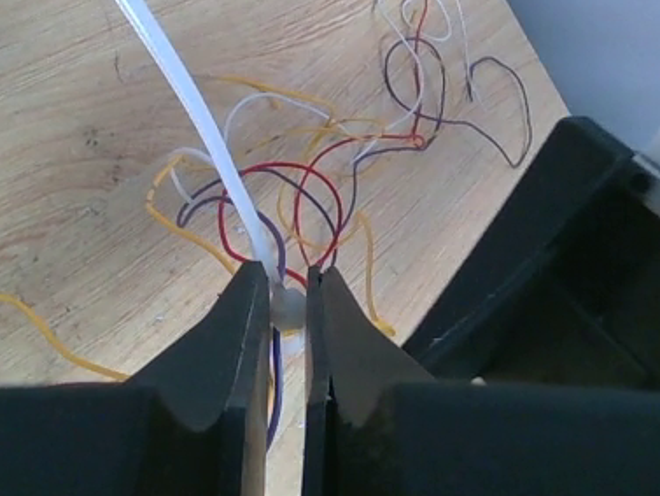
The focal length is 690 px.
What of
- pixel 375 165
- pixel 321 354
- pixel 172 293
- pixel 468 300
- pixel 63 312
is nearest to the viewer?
pixel 321 354

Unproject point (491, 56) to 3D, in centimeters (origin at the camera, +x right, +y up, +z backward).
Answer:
(13.9, 16.5, -59.1)

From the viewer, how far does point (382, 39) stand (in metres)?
0.49

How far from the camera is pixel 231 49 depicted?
389 mm

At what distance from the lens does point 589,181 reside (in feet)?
0.63

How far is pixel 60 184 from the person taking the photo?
30.1 centimetres

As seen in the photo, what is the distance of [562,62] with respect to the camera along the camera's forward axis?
72.2 centimetres

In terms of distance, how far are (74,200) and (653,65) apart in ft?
1.95

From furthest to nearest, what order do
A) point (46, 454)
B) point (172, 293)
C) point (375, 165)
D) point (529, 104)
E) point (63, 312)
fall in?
point (529, 104)
point (375, 165)
point (172, 293)
point (63, 312)
point (46, 454)

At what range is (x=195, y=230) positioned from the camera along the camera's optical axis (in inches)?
13.66

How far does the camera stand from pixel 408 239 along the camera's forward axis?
463 millimetres

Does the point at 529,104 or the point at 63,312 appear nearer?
the point at 63,312

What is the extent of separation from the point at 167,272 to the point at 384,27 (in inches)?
10.48

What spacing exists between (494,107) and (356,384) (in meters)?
0.53

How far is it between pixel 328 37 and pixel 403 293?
0.17 m

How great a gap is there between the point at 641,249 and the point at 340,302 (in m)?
0.12

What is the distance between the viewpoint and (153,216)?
1.087 ft

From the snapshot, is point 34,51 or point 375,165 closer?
point 34,51

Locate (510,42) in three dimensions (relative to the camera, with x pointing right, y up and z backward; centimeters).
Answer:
(16.3, 18.6, -62.1)

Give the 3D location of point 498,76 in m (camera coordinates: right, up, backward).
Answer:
(0.145, 0.149, -0.593)

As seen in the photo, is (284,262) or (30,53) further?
(284,262)

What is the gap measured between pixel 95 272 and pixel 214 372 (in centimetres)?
23.7

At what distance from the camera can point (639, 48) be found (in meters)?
0.68
